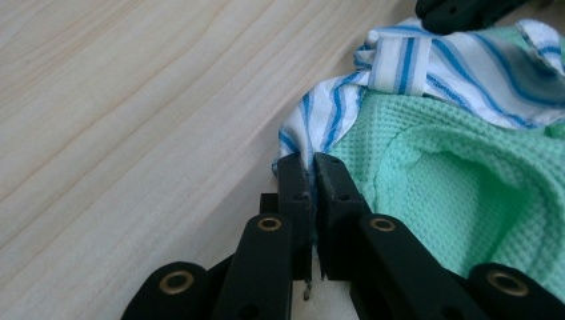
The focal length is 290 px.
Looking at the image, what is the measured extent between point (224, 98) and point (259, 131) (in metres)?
0.022

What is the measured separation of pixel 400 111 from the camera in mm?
94

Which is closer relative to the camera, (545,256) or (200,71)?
(545,256)

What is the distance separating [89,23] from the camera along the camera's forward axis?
133 mm

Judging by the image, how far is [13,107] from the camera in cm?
11.6

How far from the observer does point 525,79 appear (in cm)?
9.4

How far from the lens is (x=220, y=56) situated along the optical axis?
13.4cm

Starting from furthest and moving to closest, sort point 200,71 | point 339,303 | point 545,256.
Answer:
1. point 200,71
2. point 339,303
3. point 545,256

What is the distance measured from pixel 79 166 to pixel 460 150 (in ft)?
0.449

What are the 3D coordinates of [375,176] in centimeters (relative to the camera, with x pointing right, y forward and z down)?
(2.9, 9.1, 0.5)

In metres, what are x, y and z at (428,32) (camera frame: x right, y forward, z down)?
(0.064, 0.126, -0.056)

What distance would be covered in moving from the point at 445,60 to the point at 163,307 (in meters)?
0.123

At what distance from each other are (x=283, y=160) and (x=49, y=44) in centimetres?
12.0

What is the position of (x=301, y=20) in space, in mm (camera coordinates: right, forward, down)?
(10, 146, -71)

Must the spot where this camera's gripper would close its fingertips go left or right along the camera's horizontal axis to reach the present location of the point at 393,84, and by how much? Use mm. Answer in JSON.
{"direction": "right", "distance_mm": 28}

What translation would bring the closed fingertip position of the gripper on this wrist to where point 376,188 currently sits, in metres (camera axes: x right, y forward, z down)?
(0.020, -0.022, 0.002)

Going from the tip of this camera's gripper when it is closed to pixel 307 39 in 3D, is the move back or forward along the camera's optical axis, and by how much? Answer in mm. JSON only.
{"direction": "forward", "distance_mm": 29}

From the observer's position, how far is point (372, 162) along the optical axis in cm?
9.2

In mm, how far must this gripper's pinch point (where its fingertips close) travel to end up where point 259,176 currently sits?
19

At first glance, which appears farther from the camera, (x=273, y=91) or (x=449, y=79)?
(x=273, y=91)

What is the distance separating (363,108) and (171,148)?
0.248 ft

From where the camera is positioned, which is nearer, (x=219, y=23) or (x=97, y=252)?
(x=97, y=252)

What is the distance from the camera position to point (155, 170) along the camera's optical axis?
0.371 feet

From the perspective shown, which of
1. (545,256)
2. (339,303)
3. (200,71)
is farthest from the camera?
(200,71)

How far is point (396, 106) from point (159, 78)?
9.9 centimetres

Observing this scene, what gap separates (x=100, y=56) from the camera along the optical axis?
0.128 m

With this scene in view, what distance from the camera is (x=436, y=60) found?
0.112 meters
